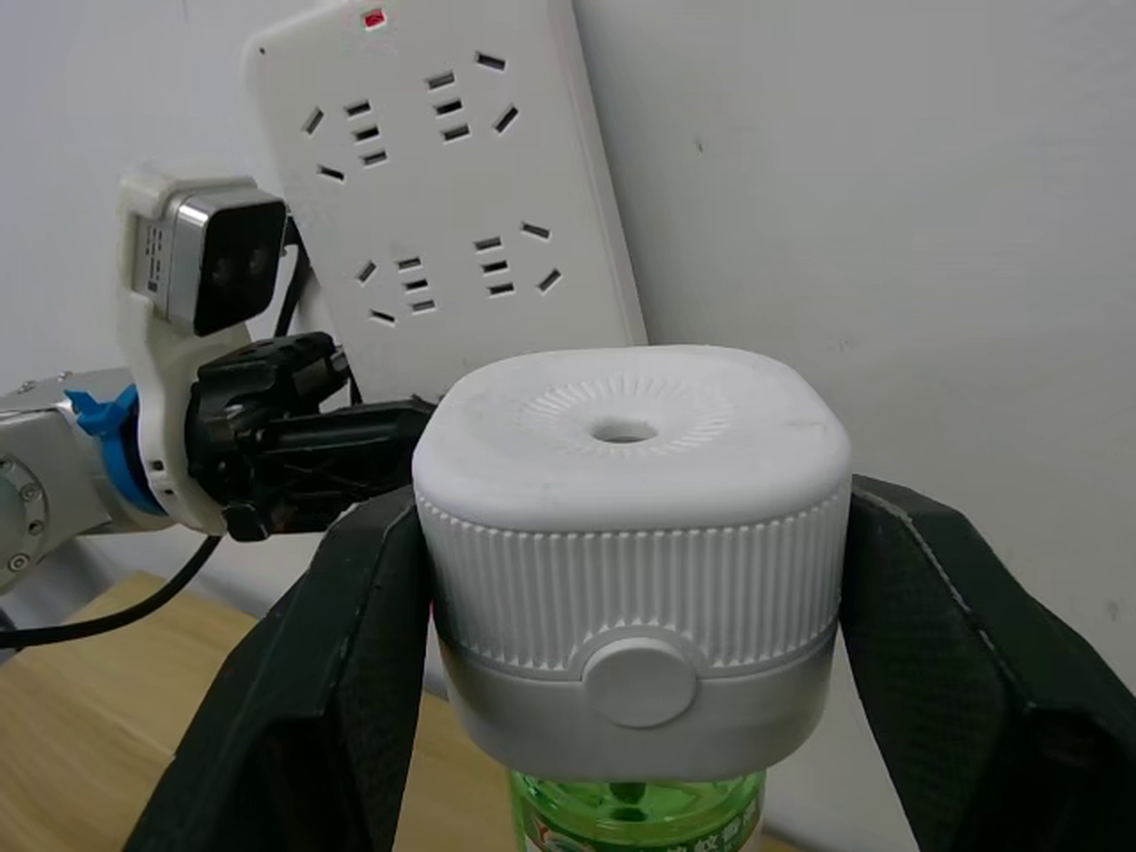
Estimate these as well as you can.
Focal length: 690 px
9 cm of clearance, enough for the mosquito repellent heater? Yes.
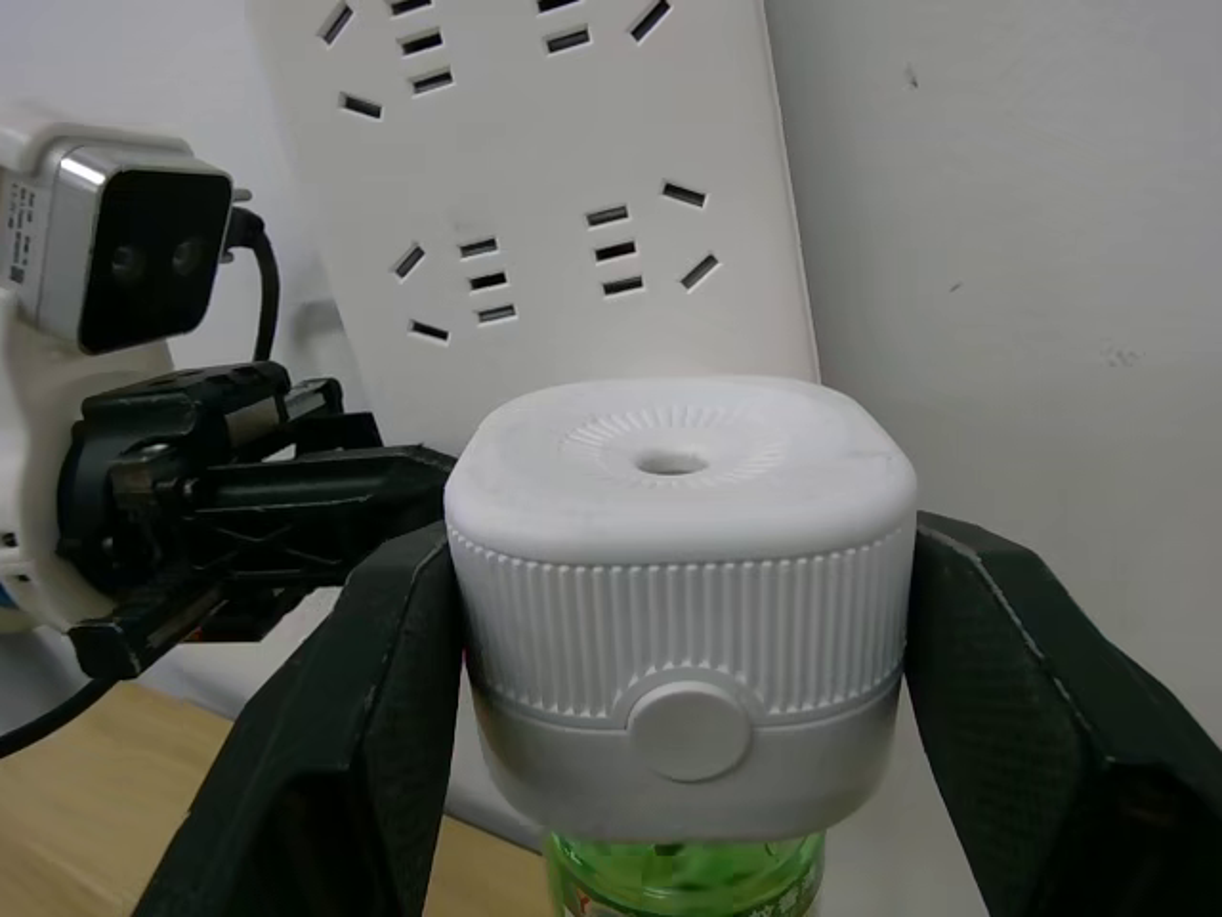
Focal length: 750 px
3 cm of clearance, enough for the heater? No.
